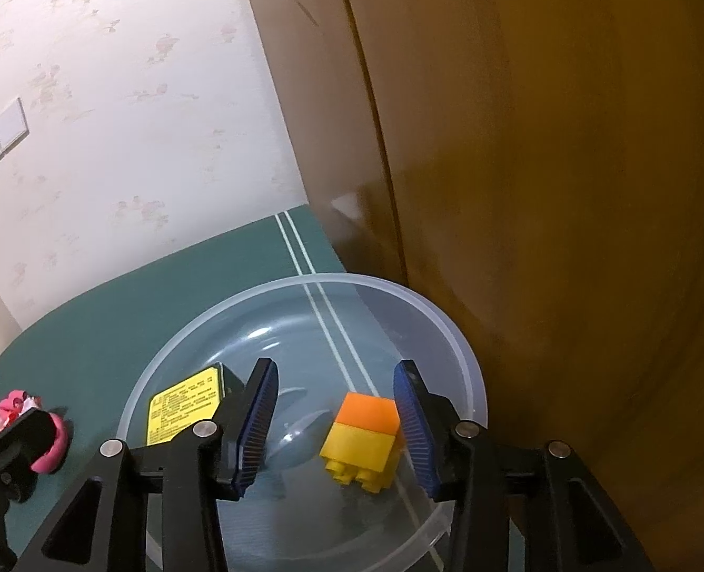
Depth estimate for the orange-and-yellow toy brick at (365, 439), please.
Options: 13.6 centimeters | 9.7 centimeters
13.6 centimeters
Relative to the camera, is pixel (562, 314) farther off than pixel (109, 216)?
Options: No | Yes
No
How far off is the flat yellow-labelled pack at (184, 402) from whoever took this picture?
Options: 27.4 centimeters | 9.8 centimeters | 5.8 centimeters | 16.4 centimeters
16.4 centimeters
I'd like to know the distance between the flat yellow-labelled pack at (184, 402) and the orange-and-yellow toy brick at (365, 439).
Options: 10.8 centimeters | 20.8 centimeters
10.8 centimeters
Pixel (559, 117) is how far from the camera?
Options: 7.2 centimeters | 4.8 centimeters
7.2 centimeters
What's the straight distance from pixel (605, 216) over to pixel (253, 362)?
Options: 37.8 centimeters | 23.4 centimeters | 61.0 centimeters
23.4 centimeters
